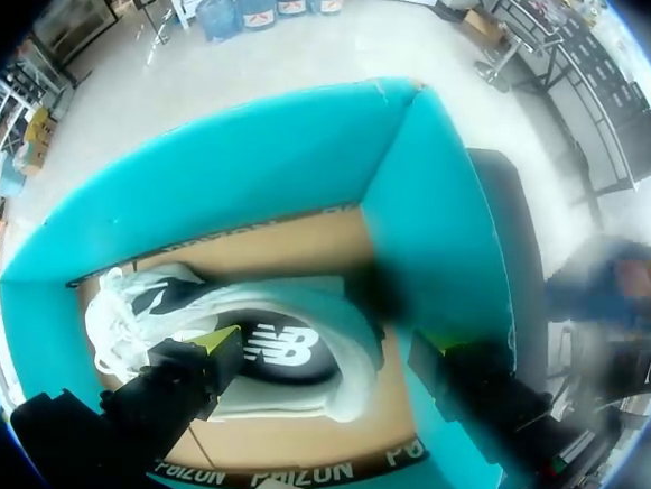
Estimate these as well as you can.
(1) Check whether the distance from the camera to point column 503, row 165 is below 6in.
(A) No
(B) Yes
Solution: A
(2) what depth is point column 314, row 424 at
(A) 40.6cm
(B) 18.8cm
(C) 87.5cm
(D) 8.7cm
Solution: B
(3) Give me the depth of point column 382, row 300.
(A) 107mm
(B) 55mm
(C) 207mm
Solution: C
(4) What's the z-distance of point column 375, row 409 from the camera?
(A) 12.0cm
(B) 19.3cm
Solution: B
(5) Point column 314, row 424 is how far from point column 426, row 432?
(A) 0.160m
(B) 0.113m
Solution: B
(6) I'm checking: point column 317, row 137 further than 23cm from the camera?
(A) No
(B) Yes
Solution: A
